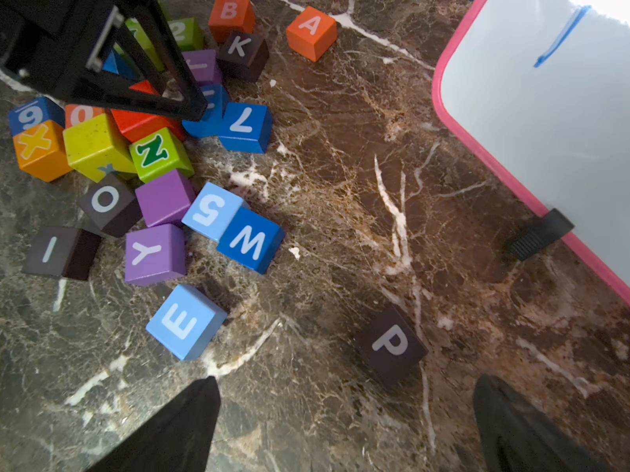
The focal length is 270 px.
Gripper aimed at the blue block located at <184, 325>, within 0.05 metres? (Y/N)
N.

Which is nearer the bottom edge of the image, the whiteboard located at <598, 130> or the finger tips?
The finger tips.

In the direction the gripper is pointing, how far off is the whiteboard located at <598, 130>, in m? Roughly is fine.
0.07

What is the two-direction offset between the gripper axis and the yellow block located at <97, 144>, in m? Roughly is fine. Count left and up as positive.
[0.16, 0.06]

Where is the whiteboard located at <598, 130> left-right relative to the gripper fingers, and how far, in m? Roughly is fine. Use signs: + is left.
-0.12

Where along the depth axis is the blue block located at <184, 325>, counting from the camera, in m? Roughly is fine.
0.15

